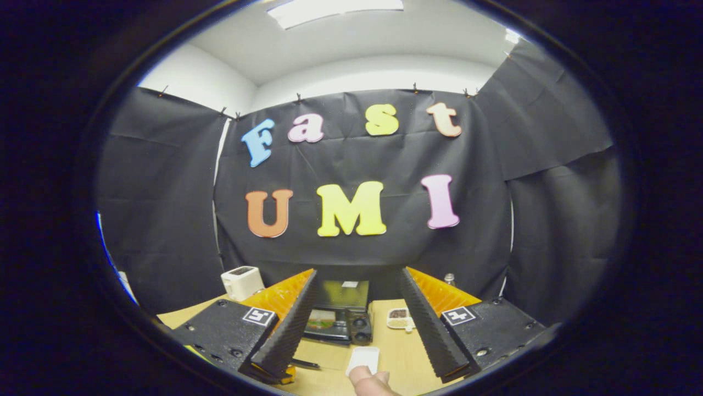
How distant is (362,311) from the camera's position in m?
0.371

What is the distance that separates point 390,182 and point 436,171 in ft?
0.853

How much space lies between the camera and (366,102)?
94.9 cm

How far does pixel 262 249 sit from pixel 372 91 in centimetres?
128.1

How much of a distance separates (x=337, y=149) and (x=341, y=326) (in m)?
0.932

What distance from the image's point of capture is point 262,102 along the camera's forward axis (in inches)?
45.62

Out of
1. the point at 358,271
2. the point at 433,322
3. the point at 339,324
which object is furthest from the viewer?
the point at 358,271

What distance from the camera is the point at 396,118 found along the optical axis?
91.9 centimetres

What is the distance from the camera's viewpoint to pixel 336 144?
3.079 feet

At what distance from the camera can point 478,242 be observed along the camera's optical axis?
29.47 inches

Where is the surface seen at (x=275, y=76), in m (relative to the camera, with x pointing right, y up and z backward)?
(-0.817, 1.486, -1.270)

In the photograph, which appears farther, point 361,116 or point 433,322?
point 361,116

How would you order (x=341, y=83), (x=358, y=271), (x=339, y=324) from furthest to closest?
(x=341, y=83), (x=358, y=271), (x=339, y=324)

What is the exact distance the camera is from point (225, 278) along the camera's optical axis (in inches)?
23.48

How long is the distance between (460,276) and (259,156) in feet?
4.497

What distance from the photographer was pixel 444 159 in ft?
2.788

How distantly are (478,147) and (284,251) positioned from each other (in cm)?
127.3

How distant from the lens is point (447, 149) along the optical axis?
0.851 m

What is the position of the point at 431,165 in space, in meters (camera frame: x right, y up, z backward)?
(0.419, 0.214, -0.865)

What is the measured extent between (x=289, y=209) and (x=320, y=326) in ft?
2.172

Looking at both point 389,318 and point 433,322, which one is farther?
point 389,318

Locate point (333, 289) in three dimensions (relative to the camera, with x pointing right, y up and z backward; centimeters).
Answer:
(-6.6, -33.3, -52.4)
